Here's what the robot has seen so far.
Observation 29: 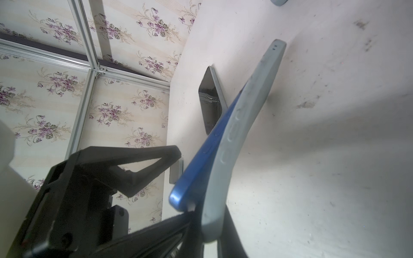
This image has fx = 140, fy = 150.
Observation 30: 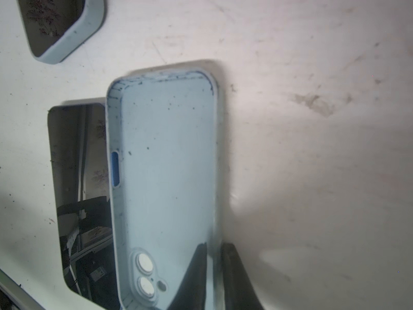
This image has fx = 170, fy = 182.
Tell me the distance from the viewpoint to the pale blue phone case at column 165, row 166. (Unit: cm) 10.5 cm
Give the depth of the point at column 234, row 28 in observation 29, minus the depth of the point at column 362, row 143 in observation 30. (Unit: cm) 20.6 cm
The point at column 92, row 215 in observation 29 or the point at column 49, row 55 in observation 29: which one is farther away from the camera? the point at column 49, row 55 in observation 29
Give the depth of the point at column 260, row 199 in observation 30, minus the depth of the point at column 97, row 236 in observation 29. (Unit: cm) -2.9 cm
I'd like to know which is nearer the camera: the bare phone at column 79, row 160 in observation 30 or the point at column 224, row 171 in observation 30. the point at column 224, row 171 in observation 30
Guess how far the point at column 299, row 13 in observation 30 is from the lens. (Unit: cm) 6.8 cm
